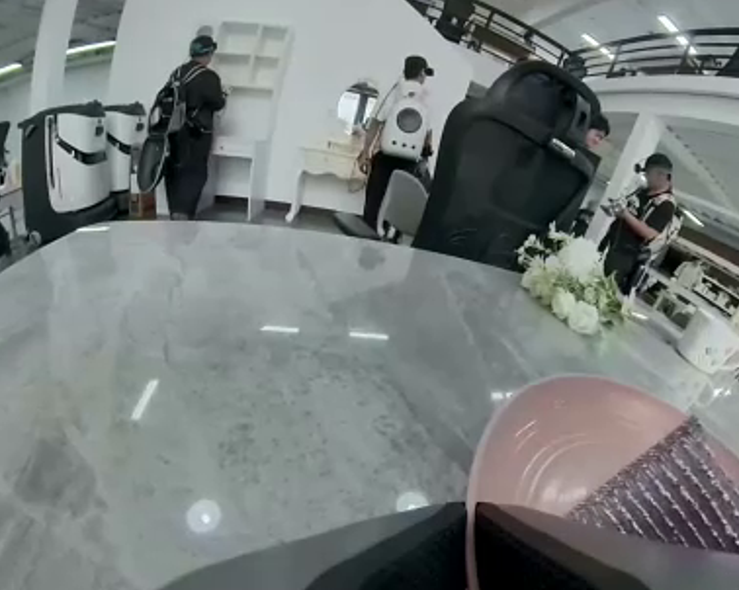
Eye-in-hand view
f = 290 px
Of point (403, 284) and point (239, 292), nearest the camera position is point (239, 292).
Point (567, 495) appears at a camera distance of 105 mm.
The direct distance between point (567, 495) and point (268, 313) works out to 244 mm.
Point (257, 180) appears at a camera distance of 3073 mm.
Point (403, 284) and point (239, 292) sit about 166 mm from each other.
The distance between the lens and point (268, 313) is 246 mm.
